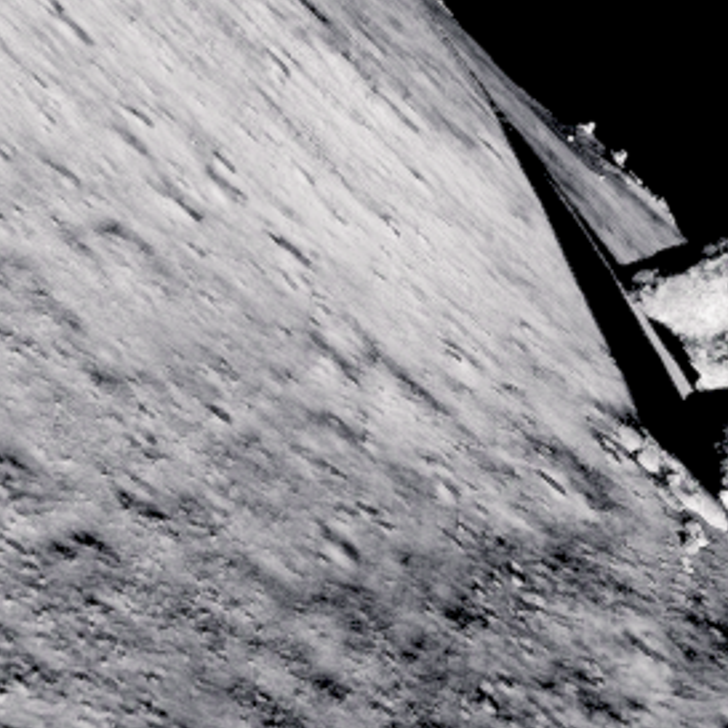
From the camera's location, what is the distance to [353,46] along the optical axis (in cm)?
2799

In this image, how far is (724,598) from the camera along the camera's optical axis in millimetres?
23757

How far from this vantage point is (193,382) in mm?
13116

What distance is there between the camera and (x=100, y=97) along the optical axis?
15.4 metres

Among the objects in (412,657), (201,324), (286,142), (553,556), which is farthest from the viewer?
(286,142)

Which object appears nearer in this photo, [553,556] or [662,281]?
[553,556]

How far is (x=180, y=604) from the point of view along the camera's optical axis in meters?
10.2

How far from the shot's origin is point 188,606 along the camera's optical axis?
33.6ft

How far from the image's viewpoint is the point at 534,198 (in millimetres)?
36123

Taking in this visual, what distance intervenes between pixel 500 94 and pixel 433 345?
49.7 m

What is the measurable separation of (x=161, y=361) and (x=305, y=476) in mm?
3040

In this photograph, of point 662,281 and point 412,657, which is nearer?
point 412,657

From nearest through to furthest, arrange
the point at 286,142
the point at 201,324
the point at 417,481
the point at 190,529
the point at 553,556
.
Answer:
the point at 190,529 → the point at 201,324 → the point at 417,481 → the point at 553,556 → the point at 286,142

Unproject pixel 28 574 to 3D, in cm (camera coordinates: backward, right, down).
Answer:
(-872, -366, 230)

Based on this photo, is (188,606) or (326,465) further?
(326,465)

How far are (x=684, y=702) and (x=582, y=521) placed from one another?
172 inches

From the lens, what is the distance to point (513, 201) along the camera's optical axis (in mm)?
33031

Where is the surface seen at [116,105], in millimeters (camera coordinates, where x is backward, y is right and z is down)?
(-15676, -4619, -4692)

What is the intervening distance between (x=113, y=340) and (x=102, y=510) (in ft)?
9.88

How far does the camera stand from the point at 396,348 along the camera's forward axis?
1917 cm

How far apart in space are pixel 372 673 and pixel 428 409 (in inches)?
291

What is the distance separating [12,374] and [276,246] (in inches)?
320

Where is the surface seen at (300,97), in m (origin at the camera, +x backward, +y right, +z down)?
(-22.51, -1.78, -6.73)
